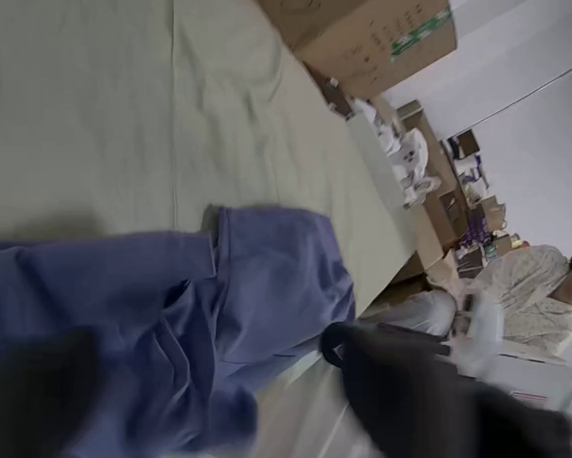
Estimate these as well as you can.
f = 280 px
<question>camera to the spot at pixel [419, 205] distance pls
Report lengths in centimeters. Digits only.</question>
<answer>124.4</answer>
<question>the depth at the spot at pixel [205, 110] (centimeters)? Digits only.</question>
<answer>28.9</answer>
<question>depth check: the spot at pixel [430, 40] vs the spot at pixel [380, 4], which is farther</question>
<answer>spot at pixel [430, 40]</answer>
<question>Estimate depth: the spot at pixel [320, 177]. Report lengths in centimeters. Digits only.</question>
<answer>46.7</answer>
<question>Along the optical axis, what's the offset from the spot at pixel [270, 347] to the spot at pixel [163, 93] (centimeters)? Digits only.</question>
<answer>3.6</answer>
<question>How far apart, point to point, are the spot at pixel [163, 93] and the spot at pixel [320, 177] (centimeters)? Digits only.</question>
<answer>28.8</answer>
